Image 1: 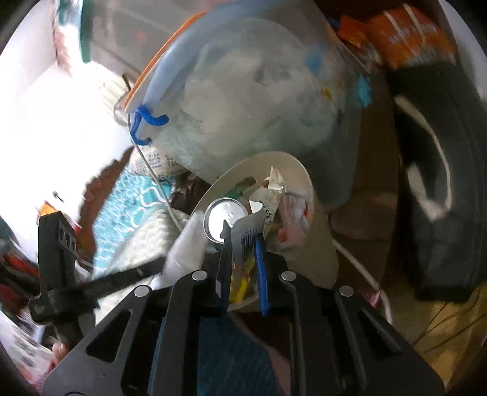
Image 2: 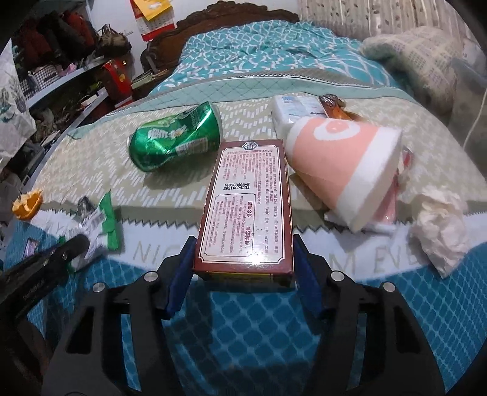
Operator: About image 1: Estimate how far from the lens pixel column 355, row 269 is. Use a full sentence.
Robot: Measured from the camera, pixel column 355, row 269 is 255 millimeters away.
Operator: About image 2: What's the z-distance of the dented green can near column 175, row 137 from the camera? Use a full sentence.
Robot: The dented green can near column 175, row 137 appears at a camera distance of 175 millimeters.
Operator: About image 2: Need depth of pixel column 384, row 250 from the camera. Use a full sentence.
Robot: The distance between the lens and pixel column 384, row 250 is 105 millimeters.
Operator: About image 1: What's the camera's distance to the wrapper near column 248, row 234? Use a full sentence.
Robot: From where the picture was taken, the wrapper near column 248, row 234 is about 125 millimeters away.
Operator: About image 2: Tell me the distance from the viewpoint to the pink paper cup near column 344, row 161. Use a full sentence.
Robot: The photo places the pink paper cup near column 344, row 161 at a depth of 105 millimeters.
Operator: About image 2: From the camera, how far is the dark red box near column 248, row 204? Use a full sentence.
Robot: The photo places the dark red box near column 248, row 204 at a depth of 122 millimeters.
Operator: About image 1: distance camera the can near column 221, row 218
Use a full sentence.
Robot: Seen from the camera, the can near column 221, row 218 lies at a depth of 185 millimeters.
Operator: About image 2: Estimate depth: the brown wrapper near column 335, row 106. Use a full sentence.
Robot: The camera sees the brown wrapper near column 335, row 106 at a depth of 167 millimeters.
